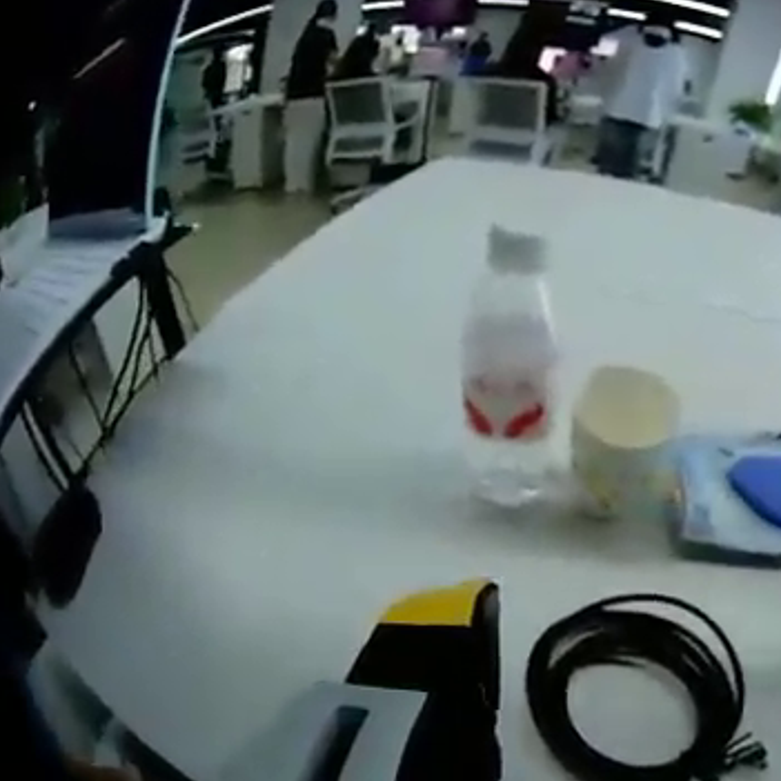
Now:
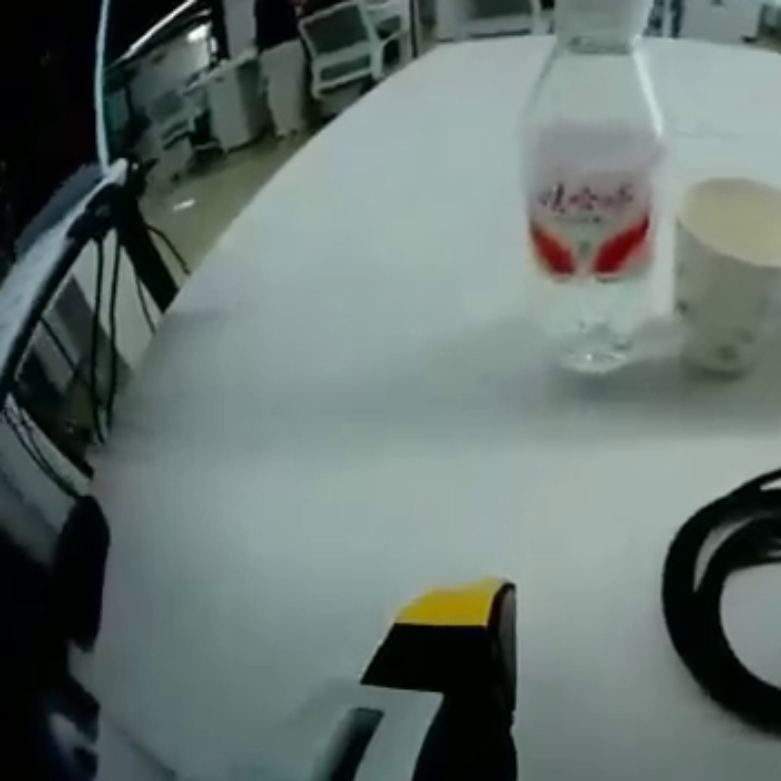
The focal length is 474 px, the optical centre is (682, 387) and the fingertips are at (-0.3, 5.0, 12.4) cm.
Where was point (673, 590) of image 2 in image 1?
[534, 674]
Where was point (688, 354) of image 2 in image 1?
[577, 500]
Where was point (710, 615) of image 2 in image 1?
[559, 694]
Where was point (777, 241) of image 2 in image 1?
[642, 427]
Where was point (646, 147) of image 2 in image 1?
[544, 354]
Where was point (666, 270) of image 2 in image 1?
[564, 436]
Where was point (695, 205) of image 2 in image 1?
[588, 389]
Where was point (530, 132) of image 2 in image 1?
[468, 325]
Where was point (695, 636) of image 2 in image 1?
[547, 710]
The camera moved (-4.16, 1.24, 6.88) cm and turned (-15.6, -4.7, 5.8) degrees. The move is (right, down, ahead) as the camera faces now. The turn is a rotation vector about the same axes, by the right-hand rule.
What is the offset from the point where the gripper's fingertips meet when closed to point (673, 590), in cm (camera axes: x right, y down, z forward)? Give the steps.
Match in image 1: (534, 674)
Lens distortion: too large to triangulate
Estimated depth ≈ 16.6 cm
Right of the camera ≈ -0.4 cm
Down from the camera ≈ 7.6 cm
Offset = (right, down, depth) − fingertips = (-0.4, 7.6, 16.6) − (-0.3, 5.0, 12.4) = (-0.1, 2.6, 4.2) cm
Between the fingers? no
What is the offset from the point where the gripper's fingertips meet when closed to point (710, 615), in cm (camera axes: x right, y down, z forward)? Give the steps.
Match in image 1: (559, 694)
Lens distortion: too large to triangulate
Estimated depth ≈ 16.2 cm
Right of the camera ≈ 1.1 cm
Down from the camera ≈ 8.5 cm
Offset = (right, down, depth) − fingertips = (1.1, 8.5, 16.2) − (-0.3, 5.0, 12.4) = (1.4, 3.5, 3.8) cm
Between the fingers? no
